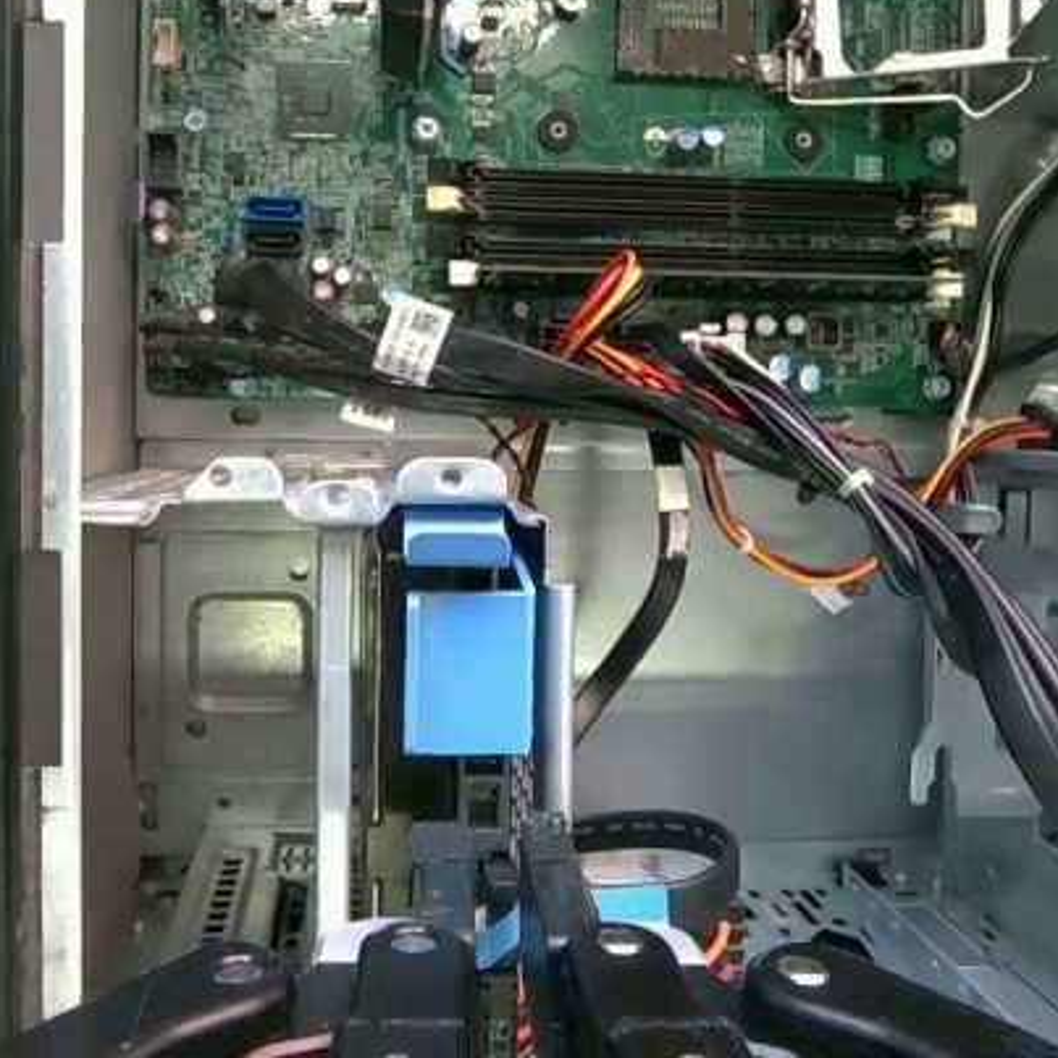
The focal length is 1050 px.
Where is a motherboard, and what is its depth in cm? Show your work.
Position in the image: (471, 45)
Edge pixels: (143, 103), (954, 103)
Apparent size = 954 - 143 = 811 px
True size ≈ 24.1 cm
Depth = focal length * true size / apparent size = 1050 * 24.1 / 811 = 31.2 cm
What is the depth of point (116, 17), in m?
0.273
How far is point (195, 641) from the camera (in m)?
0.314
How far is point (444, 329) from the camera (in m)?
0.230
